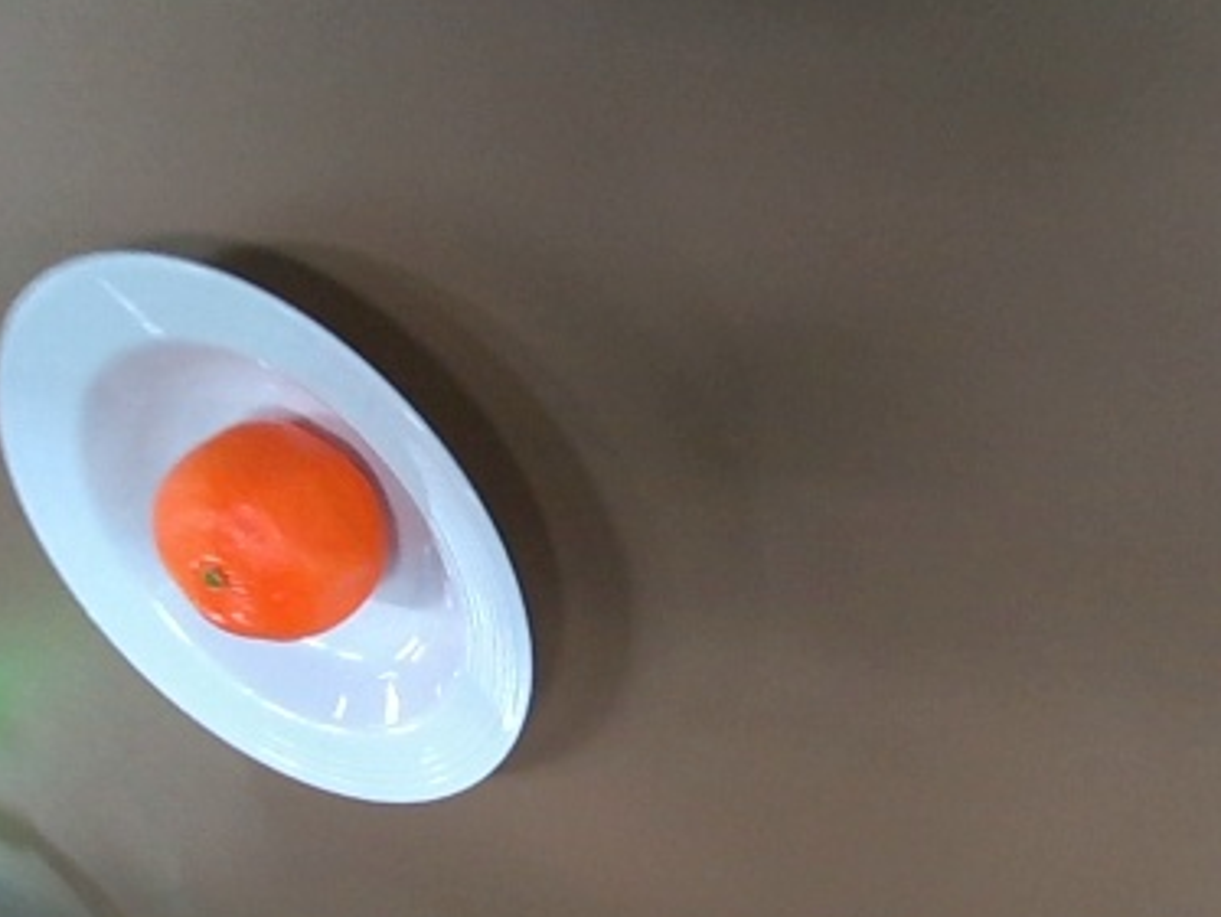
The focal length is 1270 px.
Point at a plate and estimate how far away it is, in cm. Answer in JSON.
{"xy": [132, 354], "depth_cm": 41.7}
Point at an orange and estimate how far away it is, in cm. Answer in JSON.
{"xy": [269, 517], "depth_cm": 40.0}
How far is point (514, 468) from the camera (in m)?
0.411
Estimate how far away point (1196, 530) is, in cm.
32.3
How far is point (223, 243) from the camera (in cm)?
40.6
